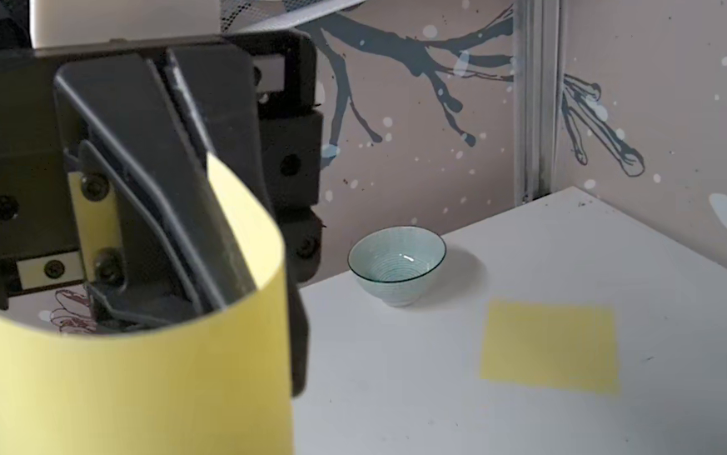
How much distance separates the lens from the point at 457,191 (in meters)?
0.906

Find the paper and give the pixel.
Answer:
[141, 451]

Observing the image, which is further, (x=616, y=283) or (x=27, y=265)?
(x=616, y=283)

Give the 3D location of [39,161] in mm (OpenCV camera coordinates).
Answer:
(-81, -16, 129)

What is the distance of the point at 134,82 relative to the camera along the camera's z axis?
120mm

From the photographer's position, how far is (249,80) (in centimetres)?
13.0

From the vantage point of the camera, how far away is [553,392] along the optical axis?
1.901ft

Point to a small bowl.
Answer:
(396, 264)

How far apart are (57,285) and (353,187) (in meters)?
0.685

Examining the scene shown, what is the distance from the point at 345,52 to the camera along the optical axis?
752 millimetres

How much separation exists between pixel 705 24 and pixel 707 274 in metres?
0.234

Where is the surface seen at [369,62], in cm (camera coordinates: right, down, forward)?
(-0.2, -19.5, 77.1)

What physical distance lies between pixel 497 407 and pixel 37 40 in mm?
524

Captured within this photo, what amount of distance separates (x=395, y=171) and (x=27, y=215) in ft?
2.390

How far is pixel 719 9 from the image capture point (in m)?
0.655

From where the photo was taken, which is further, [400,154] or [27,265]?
[400,154]

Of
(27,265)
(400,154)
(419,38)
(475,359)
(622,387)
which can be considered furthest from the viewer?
(400,154)

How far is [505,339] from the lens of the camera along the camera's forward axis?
64.4 cm

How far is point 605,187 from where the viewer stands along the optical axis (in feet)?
2.772
